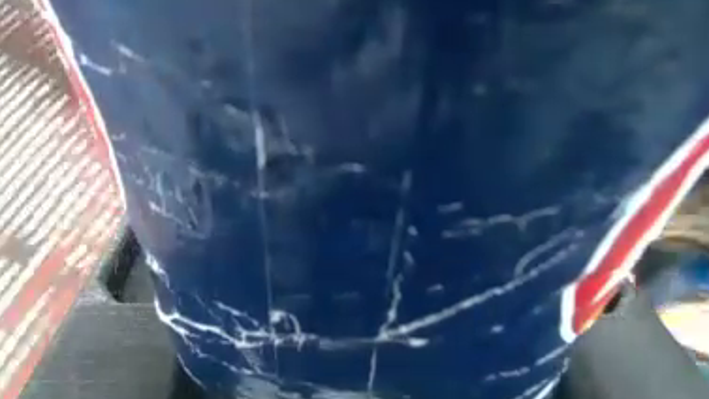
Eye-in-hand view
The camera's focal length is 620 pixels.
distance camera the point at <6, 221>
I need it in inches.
17.2 in

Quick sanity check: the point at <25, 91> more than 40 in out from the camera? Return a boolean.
false

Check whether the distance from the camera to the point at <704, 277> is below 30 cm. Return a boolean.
false

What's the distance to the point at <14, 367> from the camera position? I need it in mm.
400 mm

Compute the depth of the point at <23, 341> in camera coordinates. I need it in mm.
407 mm

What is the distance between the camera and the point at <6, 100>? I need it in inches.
18.5 in

